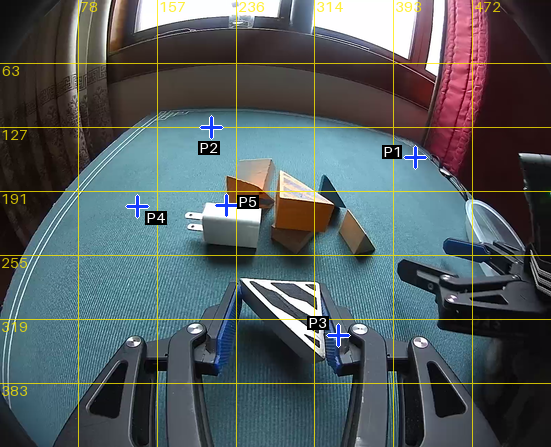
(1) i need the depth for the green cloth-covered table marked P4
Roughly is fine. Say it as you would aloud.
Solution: eighteen centimetres
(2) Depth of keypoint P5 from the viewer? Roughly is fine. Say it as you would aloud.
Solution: fifteen centimetres
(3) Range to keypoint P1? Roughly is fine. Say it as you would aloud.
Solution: forty-one centimetres
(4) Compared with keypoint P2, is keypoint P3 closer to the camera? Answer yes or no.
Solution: yes
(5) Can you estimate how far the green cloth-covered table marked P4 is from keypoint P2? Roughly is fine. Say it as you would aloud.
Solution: twenty-four centimetres
